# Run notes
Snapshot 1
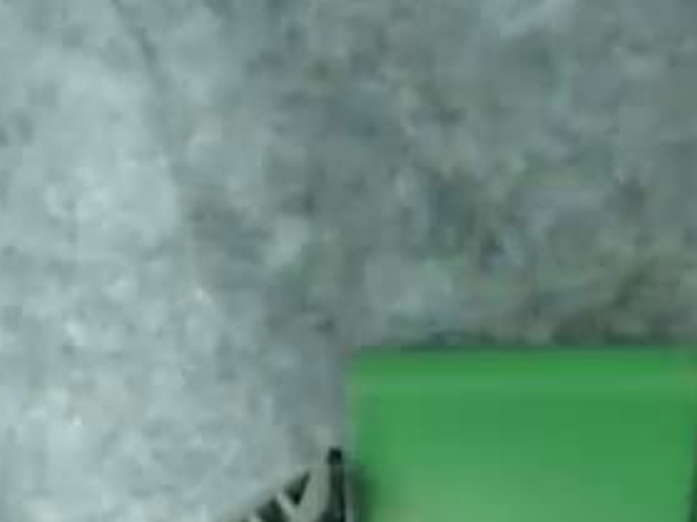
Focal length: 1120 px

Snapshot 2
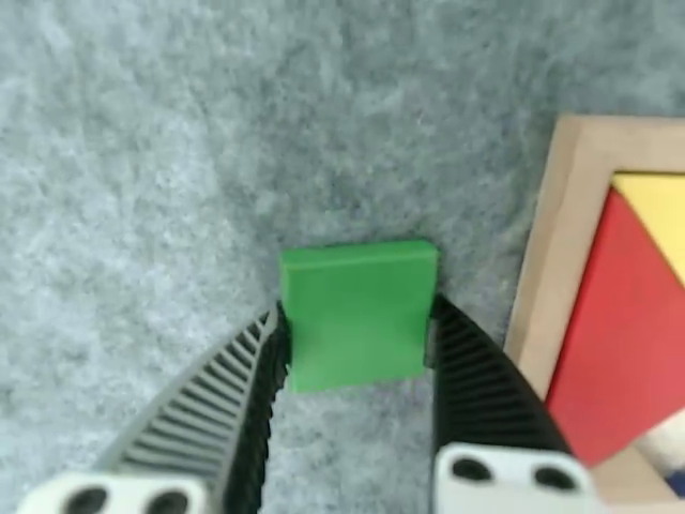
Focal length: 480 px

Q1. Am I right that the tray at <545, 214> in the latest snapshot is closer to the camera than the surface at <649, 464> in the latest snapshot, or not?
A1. yes

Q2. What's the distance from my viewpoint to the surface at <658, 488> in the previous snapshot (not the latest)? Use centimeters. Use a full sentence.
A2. The camera's distance to the surface at <658, 488> in the previous snapshot (not the latest) comes out to 11.2 centimeters.

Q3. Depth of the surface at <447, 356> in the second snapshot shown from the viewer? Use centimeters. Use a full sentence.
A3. From the lens, the surface at <447, 356> in the second snapshot shown is about 10.2 centimeters away.

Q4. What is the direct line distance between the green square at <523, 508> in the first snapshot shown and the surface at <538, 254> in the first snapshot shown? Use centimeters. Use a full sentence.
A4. The Euclidean distance from the green square at <523, 508> in the first snapshot shown to the surface at <538, 254> in the first snapshot shown measures 2.7 centimeters.

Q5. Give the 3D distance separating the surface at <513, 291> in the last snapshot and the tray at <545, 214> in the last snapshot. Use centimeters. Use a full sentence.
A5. The actual distance between the surface at <513, 291> in the last snapshot and the tray at <545, 214> in the last snapshot is close to 2.3 centimeters.

